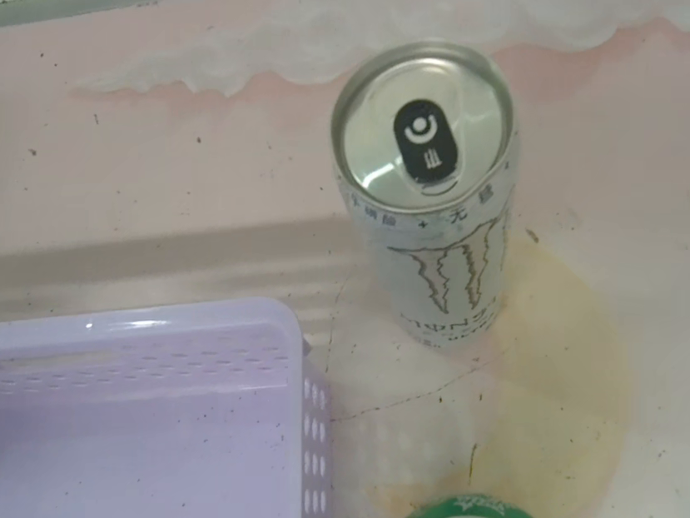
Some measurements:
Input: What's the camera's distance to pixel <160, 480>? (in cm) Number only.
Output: 29.3
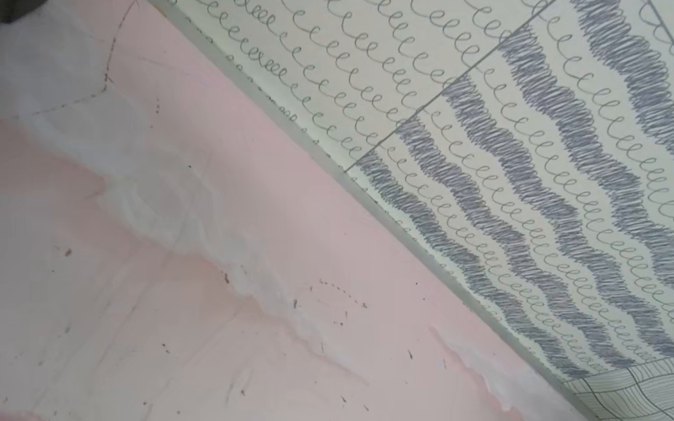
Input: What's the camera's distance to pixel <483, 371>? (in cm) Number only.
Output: 46.0
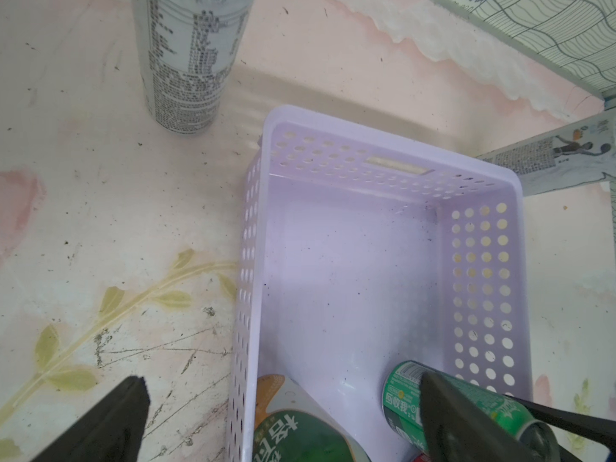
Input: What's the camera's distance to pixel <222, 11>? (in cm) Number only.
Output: 11.8
